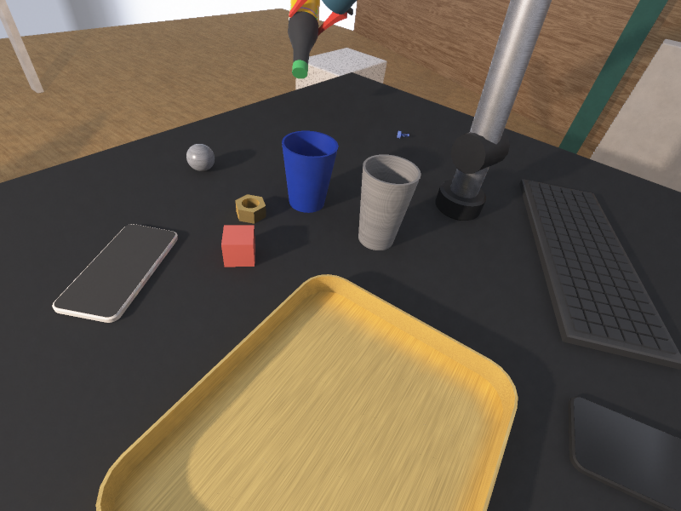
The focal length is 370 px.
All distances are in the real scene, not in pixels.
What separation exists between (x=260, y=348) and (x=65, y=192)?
0.39 m

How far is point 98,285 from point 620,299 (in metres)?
0.63

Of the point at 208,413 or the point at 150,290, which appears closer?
the point at 208,413

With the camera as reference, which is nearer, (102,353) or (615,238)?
(102,353)

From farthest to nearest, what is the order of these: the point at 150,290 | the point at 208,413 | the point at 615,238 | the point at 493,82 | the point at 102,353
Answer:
the point at 615,238 → the point at 493,82 → the point at 150,290 → the point at 102,353 → the point at 208,413

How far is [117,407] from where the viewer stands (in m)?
0.33

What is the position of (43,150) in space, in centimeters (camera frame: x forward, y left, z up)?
(211.0, 168.8, 59.8)

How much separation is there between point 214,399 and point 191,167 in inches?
15.52

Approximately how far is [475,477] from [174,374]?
0.28m

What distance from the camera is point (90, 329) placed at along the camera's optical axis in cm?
37.7

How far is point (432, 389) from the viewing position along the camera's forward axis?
36.7cm

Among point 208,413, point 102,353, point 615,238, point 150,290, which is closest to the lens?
point 208,413

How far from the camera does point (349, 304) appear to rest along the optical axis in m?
0.43

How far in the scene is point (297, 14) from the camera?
71.2cm

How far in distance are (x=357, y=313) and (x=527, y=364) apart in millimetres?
193

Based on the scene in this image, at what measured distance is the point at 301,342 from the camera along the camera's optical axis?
390 mm

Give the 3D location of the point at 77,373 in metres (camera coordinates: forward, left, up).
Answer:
(0.343, 0.244, -0.109)

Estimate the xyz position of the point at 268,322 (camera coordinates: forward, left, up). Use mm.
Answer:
(378, 73, -68)

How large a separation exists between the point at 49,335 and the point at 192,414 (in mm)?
175

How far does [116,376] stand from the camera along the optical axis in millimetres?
345

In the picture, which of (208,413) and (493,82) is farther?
(493,82)

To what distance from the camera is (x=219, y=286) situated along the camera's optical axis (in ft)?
1.43

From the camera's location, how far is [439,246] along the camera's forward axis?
535 millimetres
